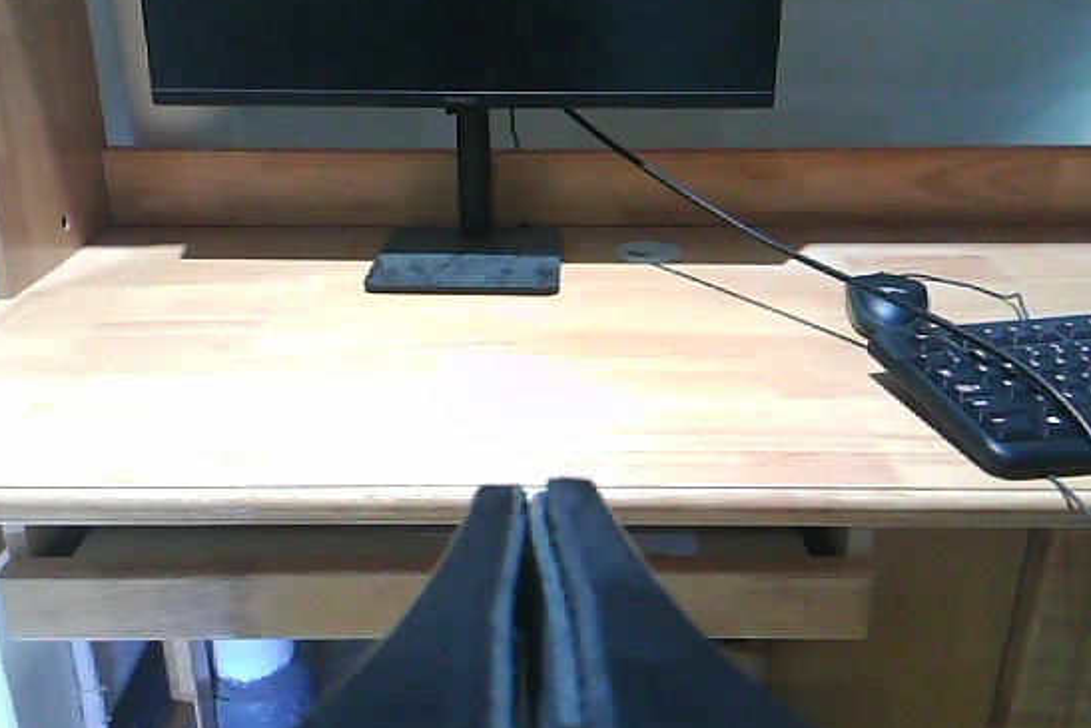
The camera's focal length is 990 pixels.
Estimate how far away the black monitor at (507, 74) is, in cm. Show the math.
Physical size ≈ 53.0 cm
Opposite edges: (150, 74), (776, 74)
Size in the image = 776 - 150 = 626 px
Depth = focal length · physical size / size in the image = 990 · 53.0 / 626 = 83.8 cm
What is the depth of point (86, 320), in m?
0.801
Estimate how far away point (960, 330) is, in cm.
66.2
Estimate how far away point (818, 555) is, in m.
0.612
